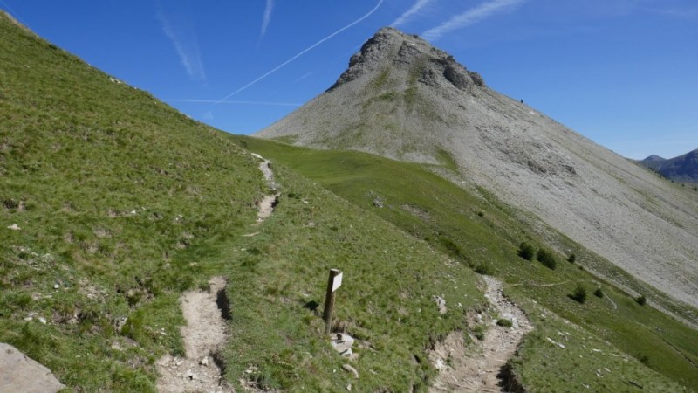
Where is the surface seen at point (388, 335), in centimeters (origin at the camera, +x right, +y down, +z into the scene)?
(209, 731, 2028)

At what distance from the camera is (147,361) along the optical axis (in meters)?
12.6

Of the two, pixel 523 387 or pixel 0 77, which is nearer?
pixel 523 387

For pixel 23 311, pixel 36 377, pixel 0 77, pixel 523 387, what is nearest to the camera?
pixel 36 377

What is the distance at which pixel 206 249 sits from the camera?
21.3m

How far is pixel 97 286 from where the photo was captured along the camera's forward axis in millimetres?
14727

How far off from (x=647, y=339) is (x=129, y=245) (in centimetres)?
6267

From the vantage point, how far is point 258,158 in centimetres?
4472

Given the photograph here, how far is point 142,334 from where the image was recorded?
1348 cm

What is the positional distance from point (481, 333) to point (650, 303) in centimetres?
7216

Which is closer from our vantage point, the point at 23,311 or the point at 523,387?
the point at 23,311

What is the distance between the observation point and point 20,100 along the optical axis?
2600 cm

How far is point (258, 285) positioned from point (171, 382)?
21.8 ft

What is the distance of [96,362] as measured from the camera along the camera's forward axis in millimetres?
11180

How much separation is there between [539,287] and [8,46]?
65.7m

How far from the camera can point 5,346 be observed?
9805 mm

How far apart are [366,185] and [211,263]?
4886cm

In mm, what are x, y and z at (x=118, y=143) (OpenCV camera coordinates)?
(-16567, -3789, 27719)

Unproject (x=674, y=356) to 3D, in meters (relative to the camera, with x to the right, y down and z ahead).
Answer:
(42.24, 20.81, 50.19)

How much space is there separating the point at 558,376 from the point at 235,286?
60.3 feet

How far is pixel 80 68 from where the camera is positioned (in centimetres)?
4003

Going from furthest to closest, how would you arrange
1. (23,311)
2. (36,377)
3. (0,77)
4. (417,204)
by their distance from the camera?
(417,204)
(0,77)
(23,311)
(36,377)

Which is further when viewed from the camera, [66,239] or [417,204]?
[417,204]
